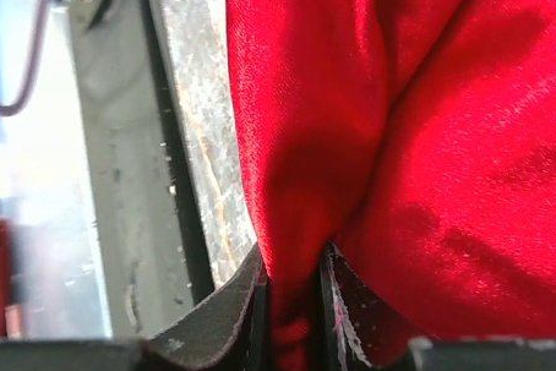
tool tip to the red cloth at pixel column 448, row 116 along axis	1.1 cm
the red cloth at pixel column 448, row 116 left or right of hand	Right
